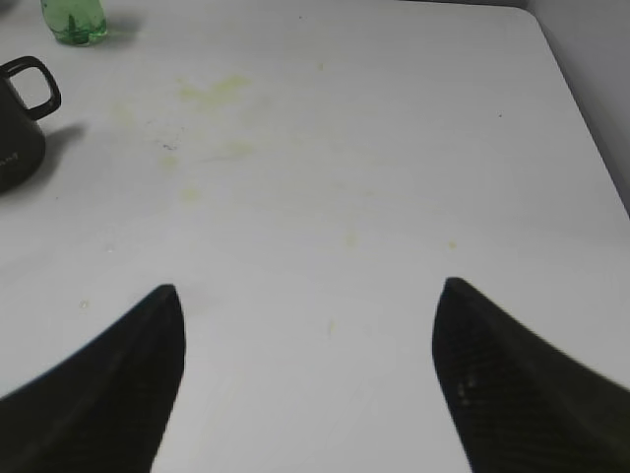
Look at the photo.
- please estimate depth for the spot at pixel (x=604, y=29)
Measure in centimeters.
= 49.9
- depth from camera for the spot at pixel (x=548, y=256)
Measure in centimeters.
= 38.3
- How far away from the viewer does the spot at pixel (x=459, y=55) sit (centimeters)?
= 55.3
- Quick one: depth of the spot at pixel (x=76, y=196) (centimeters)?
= 40.0
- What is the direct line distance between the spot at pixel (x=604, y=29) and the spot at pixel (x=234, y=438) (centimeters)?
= 51.7
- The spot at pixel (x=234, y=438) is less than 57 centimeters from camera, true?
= yes
